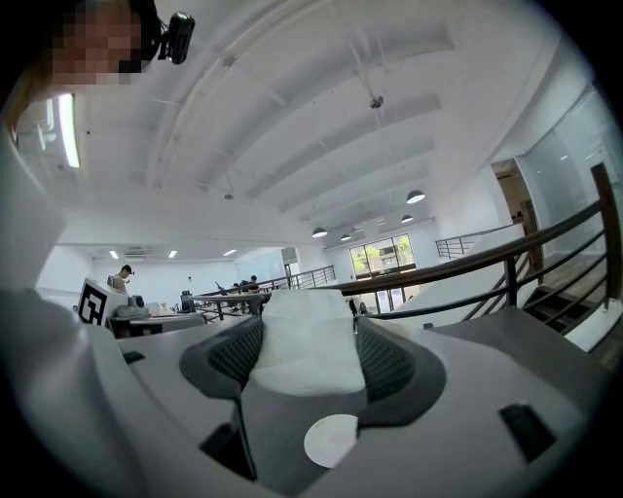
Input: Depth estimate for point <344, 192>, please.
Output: About 17.3 feet.
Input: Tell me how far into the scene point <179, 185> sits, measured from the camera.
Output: It's 9.2 feet away.
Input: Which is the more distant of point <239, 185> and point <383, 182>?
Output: point <383, 182>
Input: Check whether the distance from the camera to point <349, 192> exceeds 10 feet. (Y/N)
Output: Y
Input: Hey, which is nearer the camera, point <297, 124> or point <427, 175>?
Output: Point <297, 124> sits closer.
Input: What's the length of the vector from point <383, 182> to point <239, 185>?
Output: Around 16.1 feet.
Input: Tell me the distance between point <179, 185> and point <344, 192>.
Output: 17.0 feet or so.
